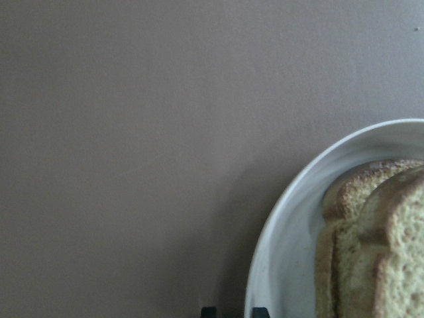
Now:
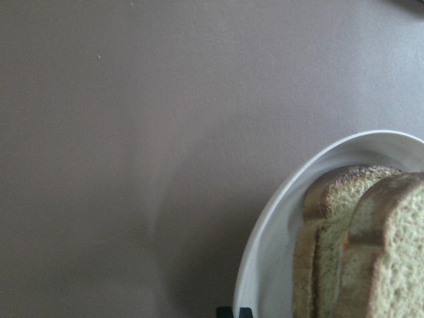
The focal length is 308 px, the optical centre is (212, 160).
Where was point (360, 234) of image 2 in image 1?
moved
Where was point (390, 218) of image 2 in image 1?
moved
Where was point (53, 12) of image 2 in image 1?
out of view
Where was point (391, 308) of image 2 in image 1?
moved
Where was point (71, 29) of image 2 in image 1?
out of view
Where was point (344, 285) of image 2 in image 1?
moved
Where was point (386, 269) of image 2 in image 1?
moved
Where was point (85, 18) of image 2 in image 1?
out of view
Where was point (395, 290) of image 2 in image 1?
moved
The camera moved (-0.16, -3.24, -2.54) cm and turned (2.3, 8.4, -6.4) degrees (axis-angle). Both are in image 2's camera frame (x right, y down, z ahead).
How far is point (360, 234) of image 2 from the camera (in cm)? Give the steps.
Match in image 1: it moved, so can't triangulate
Depth by eye: about 14.7 cm
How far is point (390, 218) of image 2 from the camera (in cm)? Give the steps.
Match in image 1: it moved, so can't triangulate
Depth by eye: about 13.9 cm
